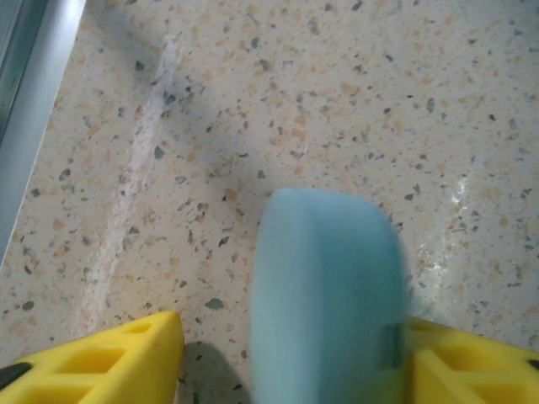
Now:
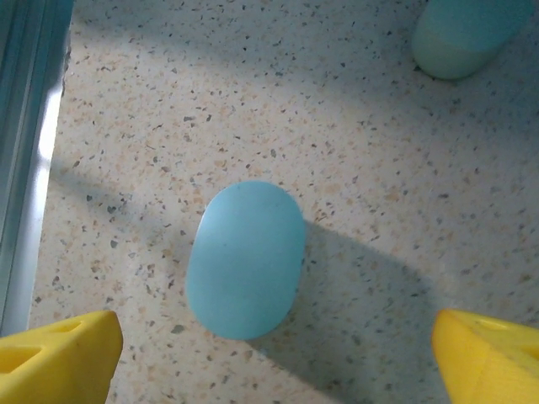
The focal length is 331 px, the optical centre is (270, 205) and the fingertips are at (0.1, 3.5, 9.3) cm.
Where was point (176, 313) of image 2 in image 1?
[218, 283]
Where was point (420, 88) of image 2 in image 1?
out of view
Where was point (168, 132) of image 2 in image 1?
[287, 4]
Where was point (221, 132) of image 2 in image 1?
[368, 39]
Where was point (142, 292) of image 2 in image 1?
[181, 238]
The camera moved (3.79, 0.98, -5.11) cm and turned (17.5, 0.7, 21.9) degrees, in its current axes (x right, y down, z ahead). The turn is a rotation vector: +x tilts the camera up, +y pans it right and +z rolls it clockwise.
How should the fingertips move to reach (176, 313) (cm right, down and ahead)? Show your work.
In image 1: (218, 283)
Lens distortion: small
Corrected for the turn = (218, 283) rotated by (-17.5, -0.7, -21.9) degrees = (265, 417)
Disparity in y = 417 − 313 = 104 px
Pixels from centre = 417 − 205 = 212 px
Depth = (focal length × move down − pixels from centre × move ahead) ÷ disparity = (331 × 0.98 − 212 × (-5.11)) ÷ 104 = (324.38 − (-1083.32)) ÷ 104 = 1407.7 ÷ 104 = 13.5 cm
Right of the camera = (x − centre x) × depth ÷ focal length = (176 − 270) × 13.5 ÷ 331 = -3.8 cm
Down from the camera = (y − centre y) × depth ÷ focal length = (313 − 205) × 13.5 ÷ 331 = 4.4 cm
Offset = (right, down, depth) − fingertips = (-3.8, 4.4, 13.5) − (0.1, 3.5, 9.3) = (-3.9, 0.9, 4.2) cm
Between the fingers? no
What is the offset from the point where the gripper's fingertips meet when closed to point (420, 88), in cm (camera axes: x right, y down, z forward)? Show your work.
In image 1: out of view, so can't triangulate
Estimated depth ≈ 17.2 cm
Right of the camera = (x − centre x) × depth ÷ focal length = (420 − 270) × 17.2 ÷ 331 = 7.8 cm
Down from the camera = (y − centre y) × depth ÷ focal length = (88 − 205) × 17.2 ÷ 331 = -6.1 cm
Offset = (right, down, depth) − fingertips = (7.8, -6.1, 17.2) − (0.1, 3.5, 9.3) = (7.7, -9.6, 7.9) cm
Between the fingers? no
